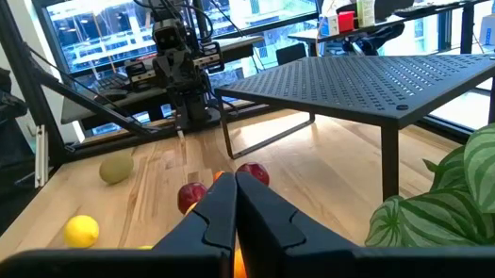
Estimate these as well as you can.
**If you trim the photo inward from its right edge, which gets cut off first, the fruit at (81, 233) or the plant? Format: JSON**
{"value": "the plant"}

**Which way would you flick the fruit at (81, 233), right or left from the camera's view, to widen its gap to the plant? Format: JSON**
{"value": "left"}

